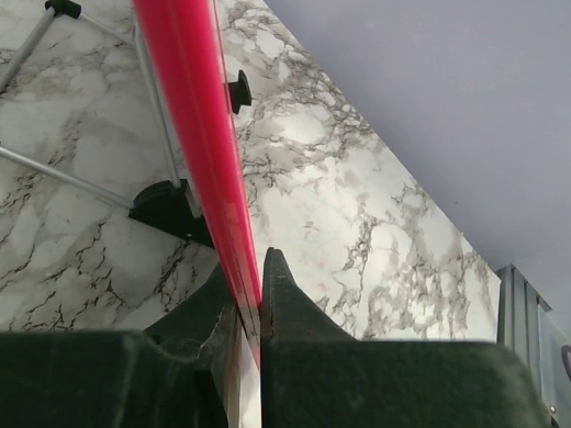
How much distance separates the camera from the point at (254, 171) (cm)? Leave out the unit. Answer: 37
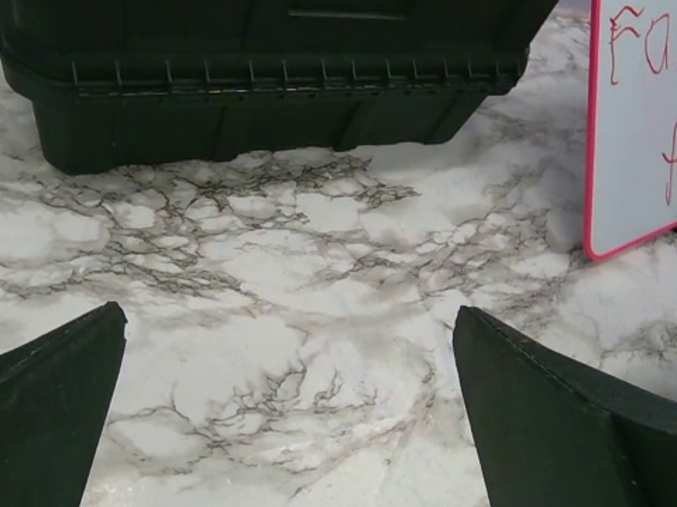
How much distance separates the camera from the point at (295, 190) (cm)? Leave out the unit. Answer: 48
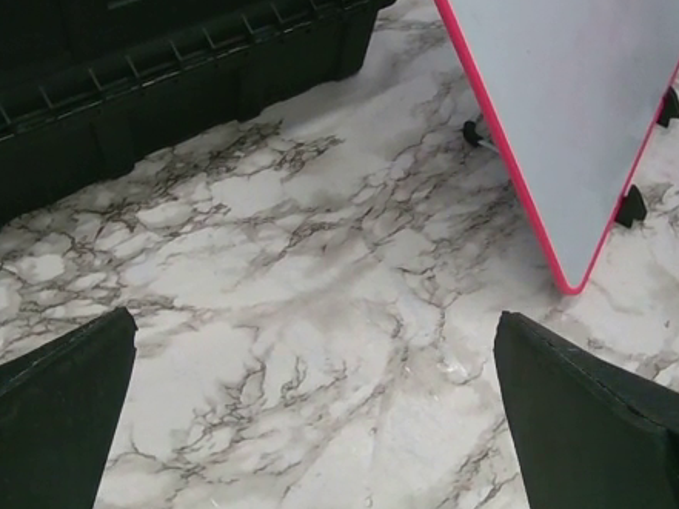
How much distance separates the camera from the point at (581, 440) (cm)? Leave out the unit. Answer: 10
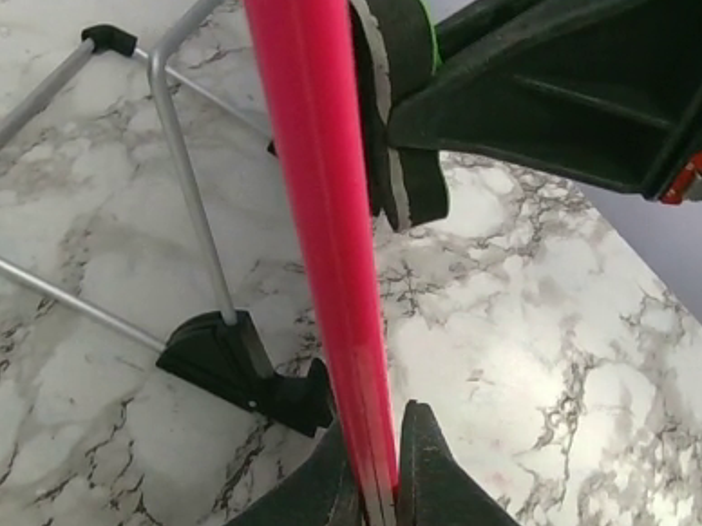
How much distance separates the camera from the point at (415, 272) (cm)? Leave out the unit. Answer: 39
